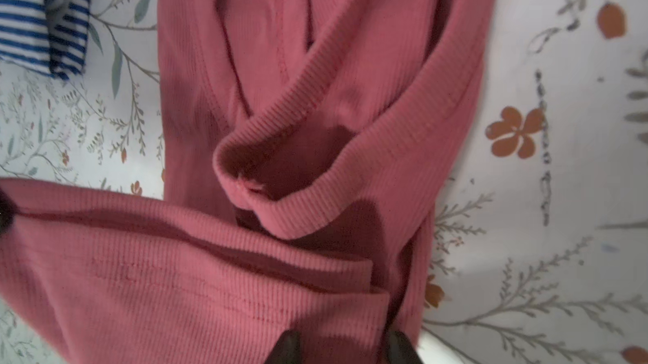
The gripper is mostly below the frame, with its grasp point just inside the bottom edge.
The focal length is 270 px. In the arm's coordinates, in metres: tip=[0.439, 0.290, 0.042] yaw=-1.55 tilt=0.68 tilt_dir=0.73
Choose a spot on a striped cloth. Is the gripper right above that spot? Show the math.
Striped cloth: pixel (21, 15)
Spot straight below the gripper: (344, 349)
Error right in the picture ≈ -0.278 m
Error up in the picture ≈ 0.184 m
Picture right, in the arm's axes = (cos(yaw), sin(yaw)) = (cos(-1.55), sin(-1.55)) = (0.021, -1.000)
Picture up, in the arm's axes = (-sin(yaw), cos(yaw)) = (1.000, 0.021)
Move = error right × picture right + error up × picture up = -0.278 × (0.021, -1.000) + 0.184 × (1.000, 0.021) = (0.178, 0.282) m
Goal = tip + move = (0.439, 0.290) + (0.178, 0.282) = (0.617, 0.572) m
Distance to move = √(0.178² + 0.282²) = 0.333 m
Lined up (within 0.02 m)? 0.333 ≥ 0.02, so no
